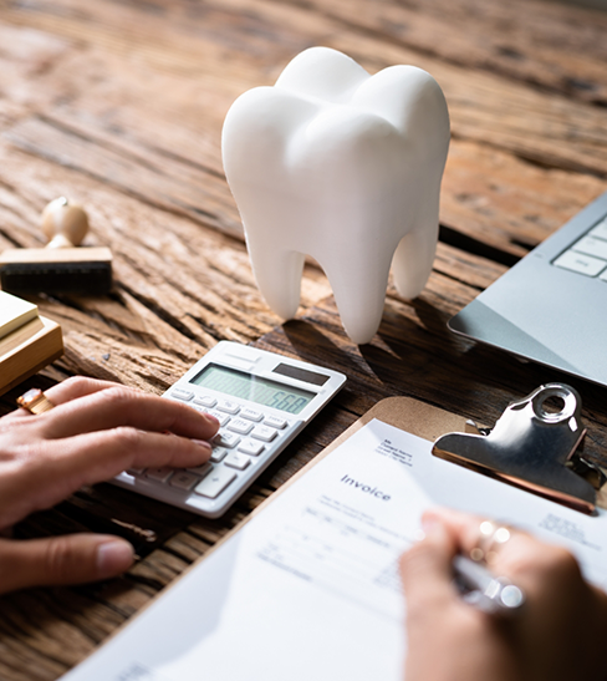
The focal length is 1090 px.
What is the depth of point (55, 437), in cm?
51.5
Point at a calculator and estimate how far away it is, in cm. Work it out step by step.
Pixel: (243, 418)
Edge pixels: (156, 498), (300, 361)
Span in pixels = √((300 − 156)² + (498 − 361)²) = 199 px
Real span ≈ 10.4 cm
Depth = focal length × real span ÷ span in pixels = 1090 × 10.4 ÷ 199 = 57.0 cm
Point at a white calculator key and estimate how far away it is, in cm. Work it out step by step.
Pixel: (215, 482)
Edge pixels: (197, 493), (231, 471)
Span in pixels = √((231 − 197)² + (493 − 471)²) = 40 px
Real span ≈ 2.0 cm
Depth = focal length × real span ÷ span in pixels = 1090 × 2.0 ÷ 40 = 54.5 cm
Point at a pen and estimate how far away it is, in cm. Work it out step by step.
Pixel: (486, 588)
Edge pixels: (453, 565), (518, 609)
Span in pixels = √((518 − 453)² + (609 − 565)²) = 78 px
Real span ≈ 3.1 cm
Depth = focal length × real span ÷ span in pixels = 1090 × 3.1 ÷ 78 = 43.3 cm
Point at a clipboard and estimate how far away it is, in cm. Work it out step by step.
Pixel: (518, 453)
Edge pixels: (338, 436), (600, 468)
Span in pixels = √((600 − 338)² + (468 − 436)²) = 264 px
Real span ≈ 12.8 cm
Depth = focal length × real span ÷ span in pixels = 1090 × 12.8 ÷ 264 = 52.8 cm
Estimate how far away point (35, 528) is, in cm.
50.8
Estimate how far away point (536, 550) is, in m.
0.450
